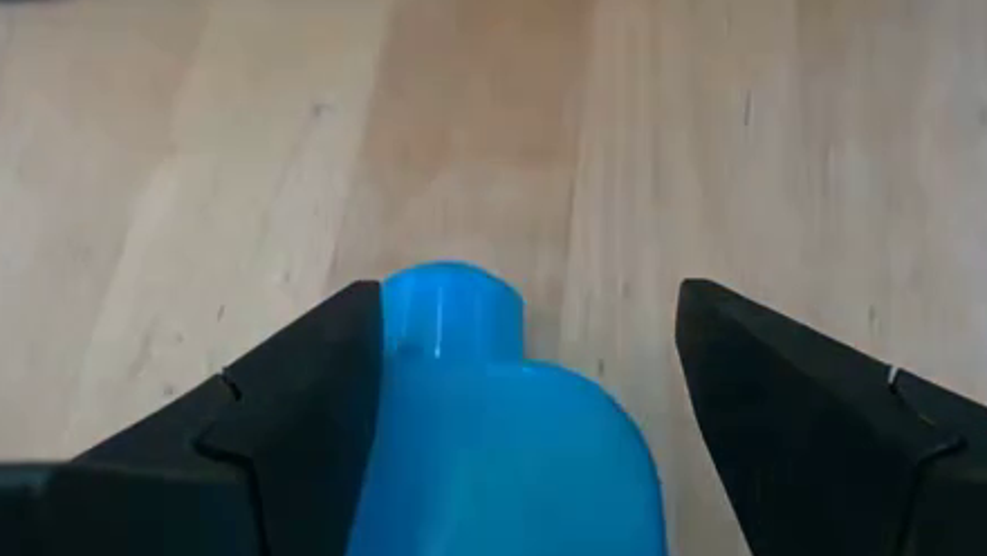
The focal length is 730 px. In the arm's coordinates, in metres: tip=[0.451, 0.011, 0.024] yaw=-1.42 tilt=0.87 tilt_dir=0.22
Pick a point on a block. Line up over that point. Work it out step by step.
Block: pixel (496, 427)
Going straight down, the gripper lands at: (524, 322)
Offset right in the picture ≈ -0.005 m
Offset up in the picture ≈ -0.018 m
Picture right, in the arm's axes = (cos(yaw), sin(yaw)) = (cos(-1.42), sin(-1.42)) = (0.150, -0.989)
Picture up, in the arm's axes = (-sin(yaw), cos(yaw)) = (0.989, 0.150)
Move = offset right * picture right + offset up * picture up = -0.005 * (0.150, -0.989) + (-0.018) * (0.989, 0.150) = (-0.019, 0.002) m
Target = tip + move = (0.451, 0.011) + (-0.019, 0.002) = (0.432, 0.013) m
Distance to move = sqrt((-0.019)^2 + 0.002^2) = 0.019 m
Lined up to begin with (within 0.02 m)? 0.019 < 0.02, so yes
